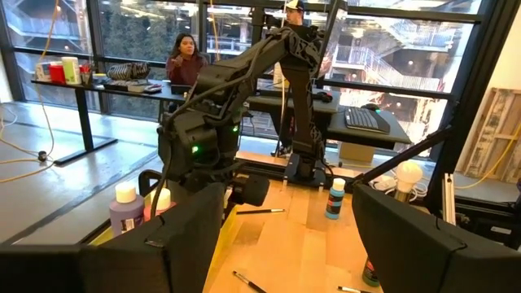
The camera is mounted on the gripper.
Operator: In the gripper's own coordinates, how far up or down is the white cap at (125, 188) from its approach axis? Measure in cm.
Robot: down: 13.2cm
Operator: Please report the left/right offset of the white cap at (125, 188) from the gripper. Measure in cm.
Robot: left: 21.4cm
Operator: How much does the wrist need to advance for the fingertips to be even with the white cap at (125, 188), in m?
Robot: 0.248m
